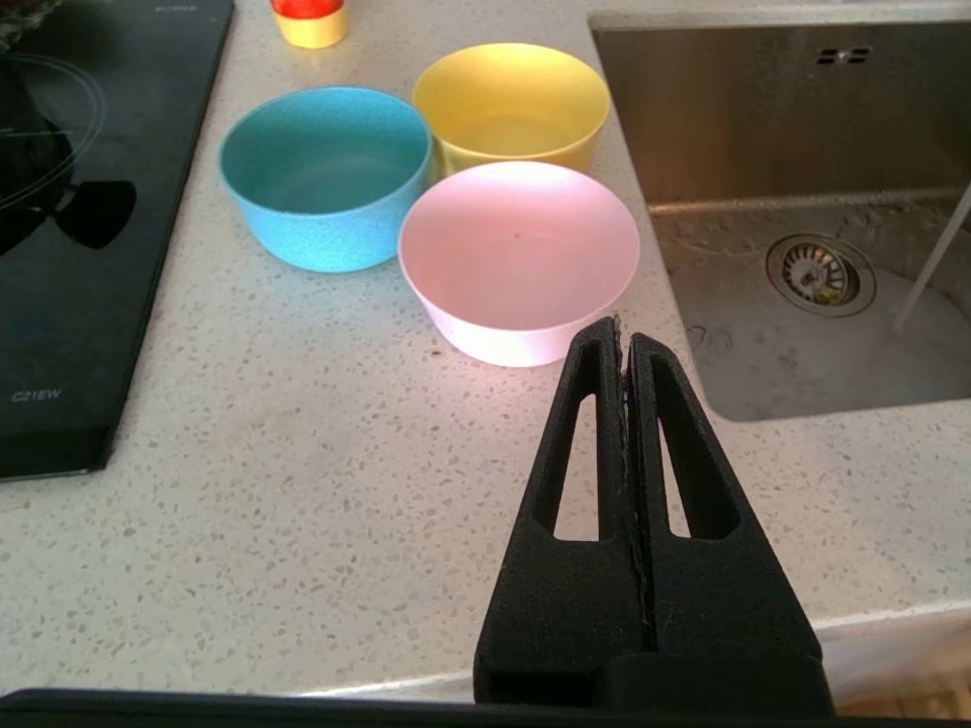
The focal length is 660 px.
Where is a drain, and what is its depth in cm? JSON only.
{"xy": [818, 271], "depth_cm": 71.9}
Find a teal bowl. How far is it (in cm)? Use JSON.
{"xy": [324, 158], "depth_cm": 41.1}
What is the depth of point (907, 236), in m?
0.752
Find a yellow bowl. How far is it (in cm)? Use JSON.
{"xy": [508, 97], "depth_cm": 45.1}
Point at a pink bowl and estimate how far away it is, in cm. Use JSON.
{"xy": [517, 241], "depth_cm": 37.8}
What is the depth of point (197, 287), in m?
0.370
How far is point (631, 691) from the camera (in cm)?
6.4
